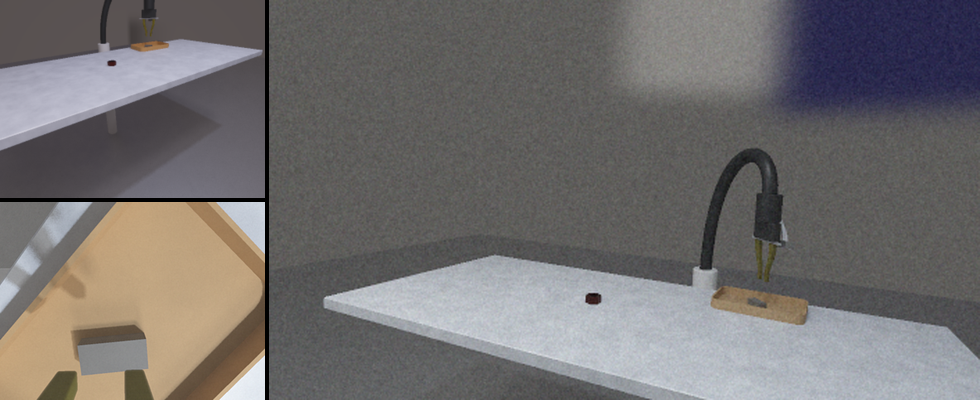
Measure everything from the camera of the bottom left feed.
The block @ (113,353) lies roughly 6 centimeters from the fingertips.
